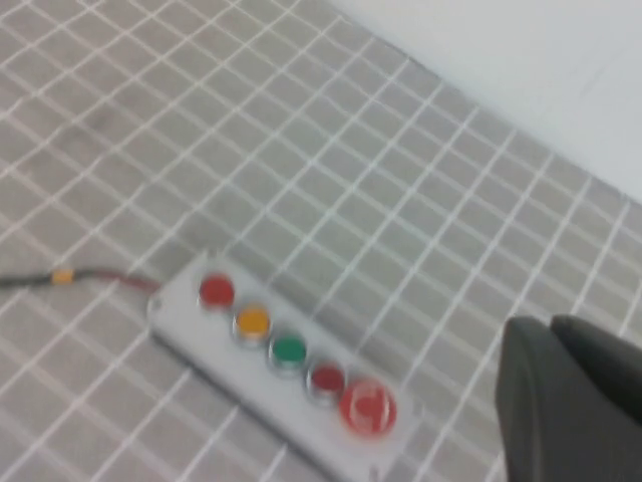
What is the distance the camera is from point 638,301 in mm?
598

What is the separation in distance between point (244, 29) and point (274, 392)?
1.415ft

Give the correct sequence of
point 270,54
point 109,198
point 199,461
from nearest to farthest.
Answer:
point 199,461 < point 109,198 < point 270,54

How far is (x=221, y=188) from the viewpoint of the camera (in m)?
0.580

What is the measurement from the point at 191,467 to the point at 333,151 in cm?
33.7

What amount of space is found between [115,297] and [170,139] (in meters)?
0.177

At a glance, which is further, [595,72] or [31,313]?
[595,72]

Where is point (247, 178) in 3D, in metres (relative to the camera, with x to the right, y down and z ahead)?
(-0.063, -0.074, 0.590)

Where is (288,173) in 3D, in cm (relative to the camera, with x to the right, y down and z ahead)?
(-2.3, -8.1, 60.1)

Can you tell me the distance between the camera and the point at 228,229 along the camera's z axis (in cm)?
55.9

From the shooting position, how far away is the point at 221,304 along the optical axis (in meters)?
0.473

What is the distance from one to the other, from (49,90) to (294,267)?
0.303m

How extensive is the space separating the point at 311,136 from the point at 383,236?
135 mm

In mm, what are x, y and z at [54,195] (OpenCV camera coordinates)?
(-230, -53, 546)

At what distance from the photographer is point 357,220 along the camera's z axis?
0.588 meters

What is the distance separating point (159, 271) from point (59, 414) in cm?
13.8

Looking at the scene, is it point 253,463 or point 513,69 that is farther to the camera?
point 513,69

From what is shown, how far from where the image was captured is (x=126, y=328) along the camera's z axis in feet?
1.620

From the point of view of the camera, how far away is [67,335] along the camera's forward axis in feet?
1.589

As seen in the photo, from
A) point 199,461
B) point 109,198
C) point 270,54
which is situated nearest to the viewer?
point 199,461

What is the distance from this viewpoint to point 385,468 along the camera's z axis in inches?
17.10

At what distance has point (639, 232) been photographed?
64.3cm
